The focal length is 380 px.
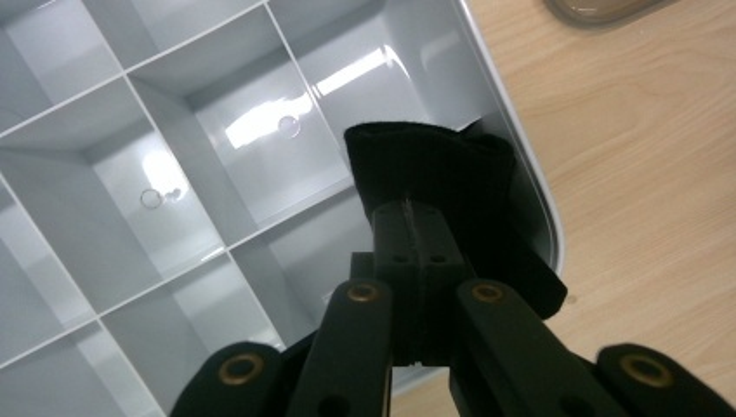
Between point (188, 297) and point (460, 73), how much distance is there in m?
0.183

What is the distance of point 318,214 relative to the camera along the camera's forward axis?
0.210m

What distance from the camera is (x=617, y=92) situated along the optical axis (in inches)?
8.47

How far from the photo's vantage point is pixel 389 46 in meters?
0.203

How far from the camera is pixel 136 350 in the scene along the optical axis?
169 mm

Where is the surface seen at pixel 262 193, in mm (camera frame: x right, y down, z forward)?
(-57, -8, 208)

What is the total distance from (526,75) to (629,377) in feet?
0.634

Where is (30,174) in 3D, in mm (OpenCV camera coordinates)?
(-145, -14, 161)

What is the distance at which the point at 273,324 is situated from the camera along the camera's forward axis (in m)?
0.162

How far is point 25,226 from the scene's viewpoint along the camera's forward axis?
20.0 centimetres

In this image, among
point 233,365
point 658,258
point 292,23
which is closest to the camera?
point 233,365

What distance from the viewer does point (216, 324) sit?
0.701 feet

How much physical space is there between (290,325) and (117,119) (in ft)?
0.429

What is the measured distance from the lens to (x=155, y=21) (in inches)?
7.59

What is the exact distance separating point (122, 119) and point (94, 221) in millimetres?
52

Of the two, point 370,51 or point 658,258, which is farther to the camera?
point 658,258

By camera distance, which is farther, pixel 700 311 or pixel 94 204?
pixel 700 311

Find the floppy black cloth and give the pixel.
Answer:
(434, 185)
